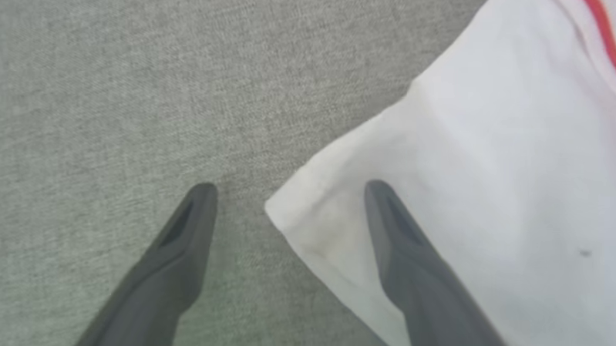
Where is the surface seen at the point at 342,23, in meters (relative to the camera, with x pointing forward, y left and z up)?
(0.130, -0.012, 0.052)

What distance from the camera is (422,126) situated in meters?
0.12

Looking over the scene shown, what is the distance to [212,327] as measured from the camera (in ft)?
0.36

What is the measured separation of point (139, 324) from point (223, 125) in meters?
0.07

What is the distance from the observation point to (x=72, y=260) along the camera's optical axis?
119mm

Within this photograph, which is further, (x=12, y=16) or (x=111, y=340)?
(x=12, y=16)

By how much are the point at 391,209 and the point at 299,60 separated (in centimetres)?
6.4

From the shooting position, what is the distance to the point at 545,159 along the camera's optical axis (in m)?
0.11

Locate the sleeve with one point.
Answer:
[548,209]

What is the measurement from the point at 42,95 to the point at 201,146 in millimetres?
67

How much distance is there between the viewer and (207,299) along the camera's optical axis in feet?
0.37

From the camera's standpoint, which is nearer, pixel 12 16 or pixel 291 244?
pixel 291 244

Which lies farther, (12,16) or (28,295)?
(12,16)

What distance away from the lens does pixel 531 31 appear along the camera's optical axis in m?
0.12

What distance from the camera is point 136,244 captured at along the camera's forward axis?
118 mm

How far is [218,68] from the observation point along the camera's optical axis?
0.13 meters

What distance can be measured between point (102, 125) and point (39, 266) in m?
0.05

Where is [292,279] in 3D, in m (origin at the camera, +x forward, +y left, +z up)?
(0.112, 0.005, -0.031)
